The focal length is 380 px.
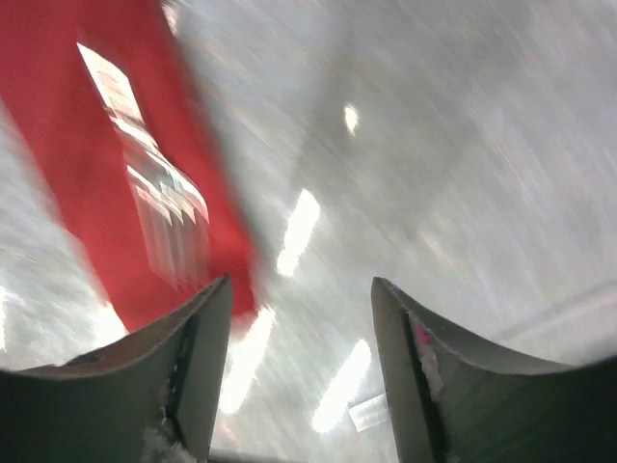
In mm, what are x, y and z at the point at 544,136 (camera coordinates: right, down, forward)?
(131, -53, 206)

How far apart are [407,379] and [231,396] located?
0.783ft

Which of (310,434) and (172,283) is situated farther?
(310,434)

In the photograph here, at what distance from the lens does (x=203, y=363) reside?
10.4 centimetres

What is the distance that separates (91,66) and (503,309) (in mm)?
291

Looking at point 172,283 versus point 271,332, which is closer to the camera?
point 172,283

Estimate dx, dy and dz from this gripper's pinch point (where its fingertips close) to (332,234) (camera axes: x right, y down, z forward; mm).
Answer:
(17, -19, 82)

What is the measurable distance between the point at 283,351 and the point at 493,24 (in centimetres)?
23.6

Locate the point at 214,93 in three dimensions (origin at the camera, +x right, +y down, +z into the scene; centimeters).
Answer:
(-4.6, -7.0, 18.7)

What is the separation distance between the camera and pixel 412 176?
0.214 metres

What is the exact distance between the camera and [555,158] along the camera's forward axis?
213 mm

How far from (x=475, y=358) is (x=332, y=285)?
17.8 cm

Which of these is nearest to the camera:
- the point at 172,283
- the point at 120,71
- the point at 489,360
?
the point at 489,360

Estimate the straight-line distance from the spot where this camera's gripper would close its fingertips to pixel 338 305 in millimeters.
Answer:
115

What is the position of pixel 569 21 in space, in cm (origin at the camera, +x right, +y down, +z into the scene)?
(12.6, -10.1, 17.9)

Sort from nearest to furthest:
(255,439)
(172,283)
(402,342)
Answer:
(402,342) → (172,283) → (255,439)

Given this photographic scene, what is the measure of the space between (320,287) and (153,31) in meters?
0.171

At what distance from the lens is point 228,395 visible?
299mm

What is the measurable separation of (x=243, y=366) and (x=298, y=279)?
0.090 m

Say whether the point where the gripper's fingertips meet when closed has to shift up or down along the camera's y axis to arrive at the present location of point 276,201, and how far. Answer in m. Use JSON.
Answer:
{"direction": "up", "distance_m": 0.039}

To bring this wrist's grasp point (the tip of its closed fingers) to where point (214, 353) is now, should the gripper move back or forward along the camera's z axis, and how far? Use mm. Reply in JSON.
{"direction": "back", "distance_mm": 32}

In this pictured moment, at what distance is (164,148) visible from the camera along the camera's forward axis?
0.198 metres

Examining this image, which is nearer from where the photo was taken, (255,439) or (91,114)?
(91,114)

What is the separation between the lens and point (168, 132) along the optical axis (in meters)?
0.195

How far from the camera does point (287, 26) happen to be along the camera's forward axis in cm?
17.5

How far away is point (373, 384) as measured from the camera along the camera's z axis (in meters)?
0.299

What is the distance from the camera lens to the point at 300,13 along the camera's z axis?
0.172m
